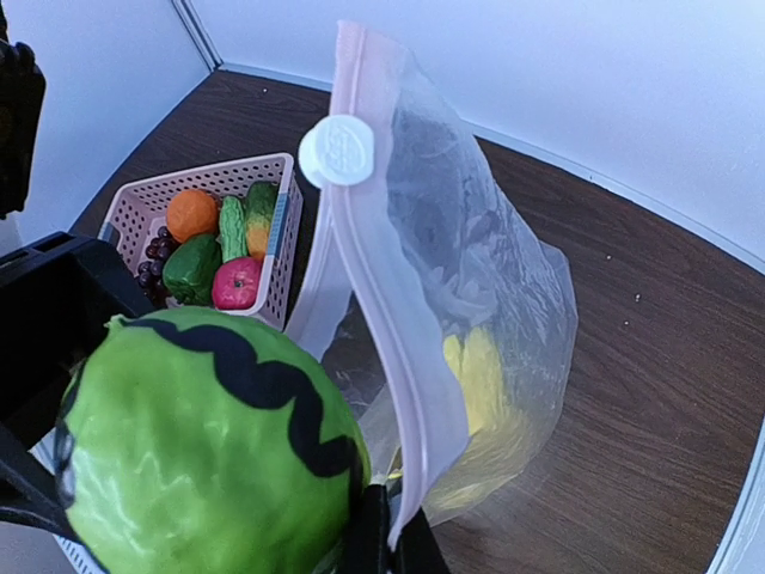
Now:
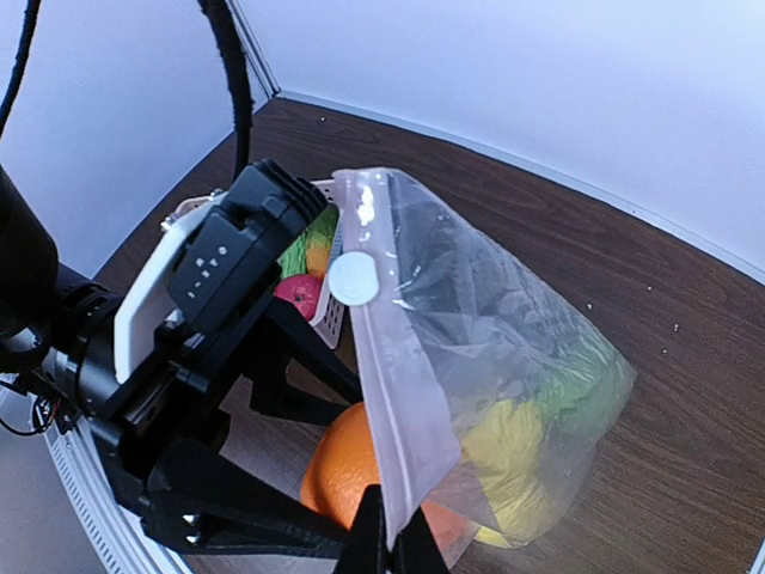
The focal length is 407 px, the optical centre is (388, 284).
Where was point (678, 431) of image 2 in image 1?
[642, 405]
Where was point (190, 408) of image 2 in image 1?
moved
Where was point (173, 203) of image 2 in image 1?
[114, 189]
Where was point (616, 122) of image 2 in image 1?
[571, 85]
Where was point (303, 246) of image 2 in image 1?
[241, 227]
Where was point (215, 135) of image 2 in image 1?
[158, 113]
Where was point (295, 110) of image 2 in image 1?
[237, 82]
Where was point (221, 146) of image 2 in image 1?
[163, 124]
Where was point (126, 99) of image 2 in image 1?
[62, 83]
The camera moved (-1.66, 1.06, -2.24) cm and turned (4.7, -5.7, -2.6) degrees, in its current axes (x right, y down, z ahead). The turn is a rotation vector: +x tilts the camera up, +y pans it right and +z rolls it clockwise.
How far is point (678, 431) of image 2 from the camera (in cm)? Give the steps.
Same point in image 1: (642, 405)
Lens distortion: too large to triangulate
Estimated depth: about 33.5 cm
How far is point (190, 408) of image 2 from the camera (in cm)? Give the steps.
Same point in image 1: it moved, so can't triangulate
Estimated depth: about 13.9 cm
